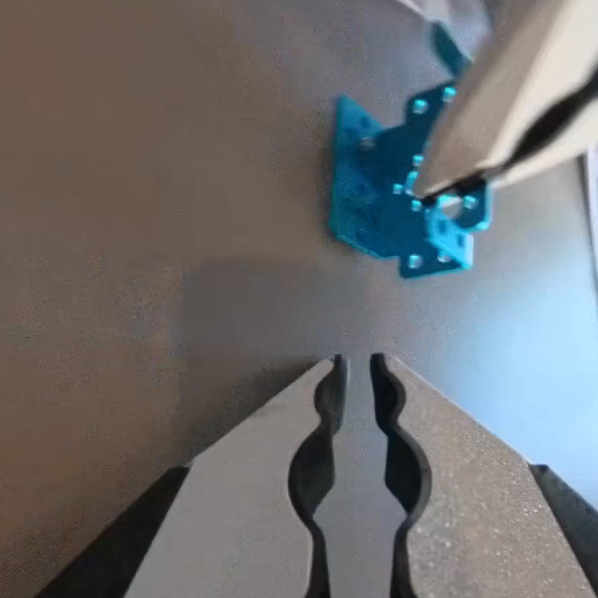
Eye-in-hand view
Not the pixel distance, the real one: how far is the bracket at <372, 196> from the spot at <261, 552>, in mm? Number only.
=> 121
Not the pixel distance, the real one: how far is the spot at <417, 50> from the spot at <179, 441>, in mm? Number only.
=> 178
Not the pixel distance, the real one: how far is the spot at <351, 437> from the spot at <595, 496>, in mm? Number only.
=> 203
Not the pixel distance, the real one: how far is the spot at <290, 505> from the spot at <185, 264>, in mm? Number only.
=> 66
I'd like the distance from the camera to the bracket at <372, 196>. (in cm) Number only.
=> 17
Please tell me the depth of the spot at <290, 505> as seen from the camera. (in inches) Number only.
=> 3
